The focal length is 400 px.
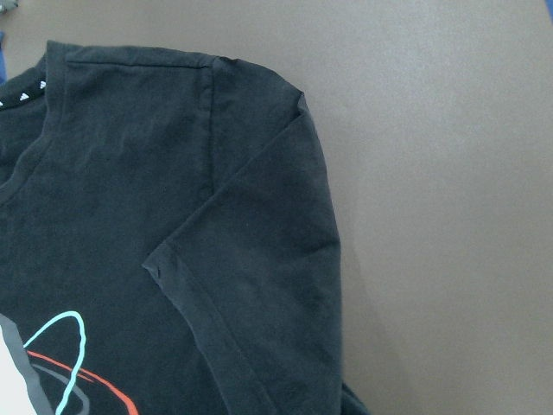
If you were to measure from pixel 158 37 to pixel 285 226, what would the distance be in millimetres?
176

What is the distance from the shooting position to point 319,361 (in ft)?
0.696

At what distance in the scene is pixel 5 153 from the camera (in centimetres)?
31.4

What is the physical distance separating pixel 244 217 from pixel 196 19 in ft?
0.508

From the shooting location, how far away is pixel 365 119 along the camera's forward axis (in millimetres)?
250

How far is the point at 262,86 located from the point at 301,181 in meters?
0.074

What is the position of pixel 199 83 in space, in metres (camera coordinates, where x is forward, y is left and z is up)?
(0.278, 0.055, 0.085)

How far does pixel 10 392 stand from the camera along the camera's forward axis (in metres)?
0.285

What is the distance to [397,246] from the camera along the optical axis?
23.4 centimetres

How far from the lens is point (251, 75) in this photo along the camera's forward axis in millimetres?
269

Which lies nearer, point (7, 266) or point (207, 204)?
point (207, 204)

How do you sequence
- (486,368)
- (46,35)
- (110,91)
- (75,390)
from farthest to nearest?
(46,35)
(110,91)
(75,390)
(486,368)

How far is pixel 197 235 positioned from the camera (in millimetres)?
257

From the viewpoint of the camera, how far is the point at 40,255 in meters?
0.294

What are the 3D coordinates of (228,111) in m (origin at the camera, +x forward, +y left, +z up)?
(0.270, 0.033, 0.064)

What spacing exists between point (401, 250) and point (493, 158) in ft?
0.242

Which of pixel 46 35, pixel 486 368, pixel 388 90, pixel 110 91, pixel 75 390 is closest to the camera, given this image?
pixel 486 368

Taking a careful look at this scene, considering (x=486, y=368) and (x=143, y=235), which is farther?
(x=143, y=235)

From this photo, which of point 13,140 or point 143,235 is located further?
point 13,140

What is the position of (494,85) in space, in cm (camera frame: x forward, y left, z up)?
(23.3, -12.7, 7.1)

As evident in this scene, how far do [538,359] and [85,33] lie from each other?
377mm

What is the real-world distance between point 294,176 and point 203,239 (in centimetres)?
7.1

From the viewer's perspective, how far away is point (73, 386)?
0.274 m
